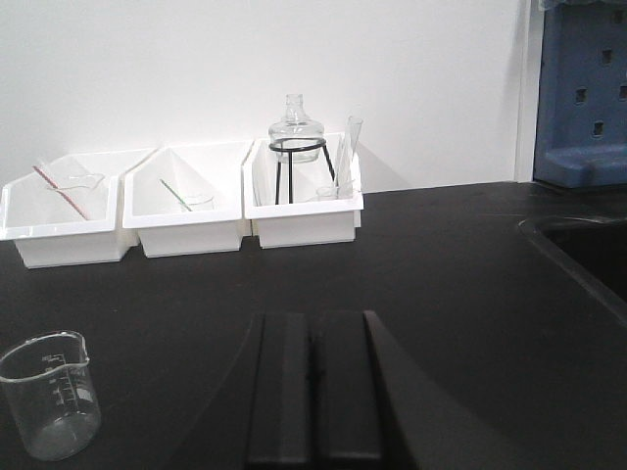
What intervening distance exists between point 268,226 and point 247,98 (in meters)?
0.269

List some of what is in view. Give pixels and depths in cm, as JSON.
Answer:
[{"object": "test tube", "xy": [350, 147], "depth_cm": 63.4}, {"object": "slotted blue panel", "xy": [583, 88], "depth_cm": 78.3}]

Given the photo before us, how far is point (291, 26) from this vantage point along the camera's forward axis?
2.516ft

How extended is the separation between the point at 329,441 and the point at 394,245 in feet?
1.872

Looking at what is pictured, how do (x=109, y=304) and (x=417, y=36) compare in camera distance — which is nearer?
(x=109, y=304)

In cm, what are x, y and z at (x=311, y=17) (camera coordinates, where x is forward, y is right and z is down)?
(76.3, -0.3, -31.6)

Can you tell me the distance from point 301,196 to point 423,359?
17.30 inches

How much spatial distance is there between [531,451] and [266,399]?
303 millimetres

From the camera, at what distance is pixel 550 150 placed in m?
0.817

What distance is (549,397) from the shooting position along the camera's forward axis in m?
0.360

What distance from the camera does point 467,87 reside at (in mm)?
807

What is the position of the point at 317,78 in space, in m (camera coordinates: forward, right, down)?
(0.795, 0.008, -0.229)

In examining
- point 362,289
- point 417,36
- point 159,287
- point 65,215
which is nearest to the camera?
point 362,289

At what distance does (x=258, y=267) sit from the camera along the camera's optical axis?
604mm

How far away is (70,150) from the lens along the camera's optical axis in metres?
0.823

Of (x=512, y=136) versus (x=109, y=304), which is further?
(x=512, y=136)

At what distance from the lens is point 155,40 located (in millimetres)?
768

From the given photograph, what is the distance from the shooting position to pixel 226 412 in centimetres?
8.0
